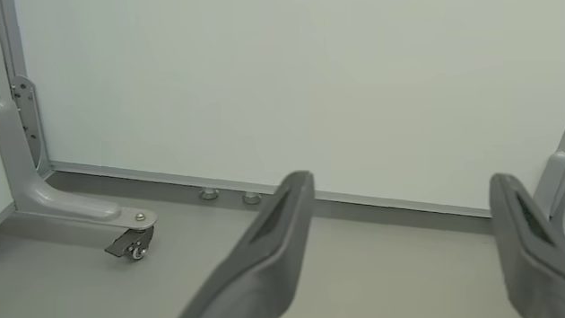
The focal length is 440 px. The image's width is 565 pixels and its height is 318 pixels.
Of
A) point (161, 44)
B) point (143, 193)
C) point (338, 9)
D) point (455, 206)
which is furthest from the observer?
point (143, 193)

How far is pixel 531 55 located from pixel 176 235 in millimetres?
714

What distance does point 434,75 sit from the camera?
724 millimetres

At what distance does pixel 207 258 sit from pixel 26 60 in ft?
1.42

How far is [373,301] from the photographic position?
737 mm

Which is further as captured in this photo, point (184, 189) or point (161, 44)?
point (184, 189)

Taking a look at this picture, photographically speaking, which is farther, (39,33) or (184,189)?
(184,189)

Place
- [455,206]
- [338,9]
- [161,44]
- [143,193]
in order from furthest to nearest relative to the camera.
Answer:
[143,193] → [455,206] → [161,44] → [338,9]

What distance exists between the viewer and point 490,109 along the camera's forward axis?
2.423 ft

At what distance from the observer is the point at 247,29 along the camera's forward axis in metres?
0.73

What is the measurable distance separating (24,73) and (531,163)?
2.968 ft

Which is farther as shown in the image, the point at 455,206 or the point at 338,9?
the point at 455,206

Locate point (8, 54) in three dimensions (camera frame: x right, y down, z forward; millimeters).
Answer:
(-422, -164, 792)

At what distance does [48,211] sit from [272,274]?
0.78m

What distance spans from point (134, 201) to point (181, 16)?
0.39 metres

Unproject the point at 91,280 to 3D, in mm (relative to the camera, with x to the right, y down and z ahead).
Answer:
(-294, 192, 768)

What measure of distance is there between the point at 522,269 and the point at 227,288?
0.05 metres

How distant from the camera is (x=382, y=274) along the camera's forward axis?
78.9 centimetres

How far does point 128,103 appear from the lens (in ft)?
2.70

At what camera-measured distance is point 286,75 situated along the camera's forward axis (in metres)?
0.76

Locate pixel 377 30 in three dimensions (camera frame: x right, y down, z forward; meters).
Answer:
(0.153, -0.210, 0.702)

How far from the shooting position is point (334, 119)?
2.590 ft

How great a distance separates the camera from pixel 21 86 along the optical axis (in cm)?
82.0
